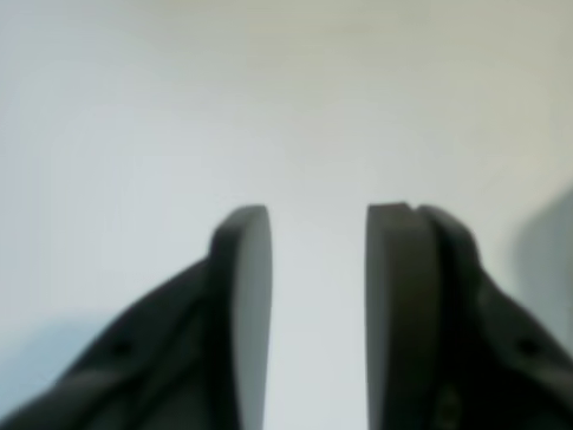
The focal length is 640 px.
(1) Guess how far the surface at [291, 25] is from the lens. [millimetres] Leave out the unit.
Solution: 199
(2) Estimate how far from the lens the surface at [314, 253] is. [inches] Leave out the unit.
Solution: 7.2
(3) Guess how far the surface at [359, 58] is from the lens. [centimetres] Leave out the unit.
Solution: 19.1
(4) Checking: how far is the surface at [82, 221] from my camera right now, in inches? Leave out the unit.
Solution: 8.0
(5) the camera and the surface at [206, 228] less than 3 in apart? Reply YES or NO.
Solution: NO
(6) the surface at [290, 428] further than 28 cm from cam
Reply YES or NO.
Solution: NO
